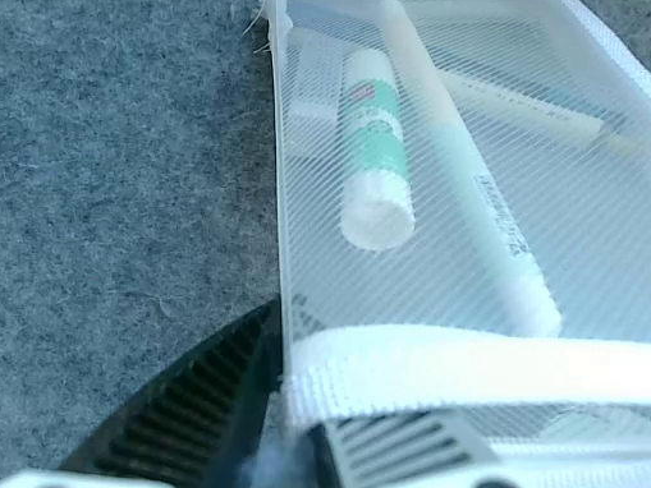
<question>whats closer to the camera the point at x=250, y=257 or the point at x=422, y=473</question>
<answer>The point at x=422, y=473</answer>
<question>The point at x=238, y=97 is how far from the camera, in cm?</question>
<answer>24.6 cm</answer>
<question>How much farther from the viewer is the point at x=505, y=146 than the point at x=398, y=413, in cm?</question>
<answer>9.8 cm</answer>
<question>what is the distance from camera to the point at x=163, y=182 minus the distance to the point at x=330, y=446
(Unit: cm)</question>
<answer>15.5 cm</answer>
